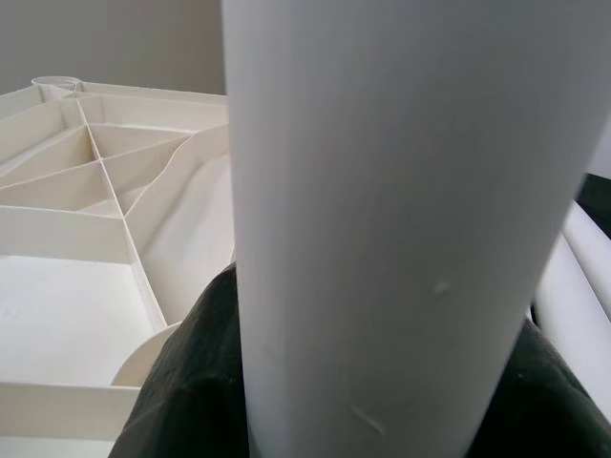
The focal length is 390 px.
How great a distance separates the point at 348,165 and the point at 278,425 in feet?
0.130

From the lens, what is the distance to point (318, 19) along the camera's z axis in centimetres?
4.2

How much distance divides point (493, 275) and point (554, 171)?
16 millimetres

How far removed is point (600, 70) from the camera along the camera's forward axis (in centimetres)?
4.4

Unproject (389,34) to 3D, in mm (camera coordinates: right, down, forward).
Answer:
(9, -20, 40)

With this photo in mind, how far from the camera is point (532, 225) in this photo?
0.054 m

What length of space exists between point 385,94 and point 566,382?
0.054 meters

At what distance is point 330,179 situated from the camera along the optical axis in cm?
4.8

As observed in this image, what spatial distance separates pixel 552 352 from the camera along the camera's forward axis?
0.065m

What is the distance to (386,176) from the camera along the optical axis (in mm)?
46

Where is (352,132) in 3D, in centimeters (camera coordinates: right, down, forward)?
(0.6, -1.1, 4.5)

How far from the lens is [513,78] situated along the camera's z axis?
0.138 feet

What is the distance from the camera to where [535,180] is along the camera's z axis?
5.0cm

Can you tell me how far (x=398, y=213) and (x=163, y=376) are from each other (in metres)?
0.041

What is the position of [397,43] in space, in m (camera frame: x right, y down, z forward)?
(0.010, -0.019, 0.040)

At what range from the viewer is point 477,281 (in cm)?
5.4
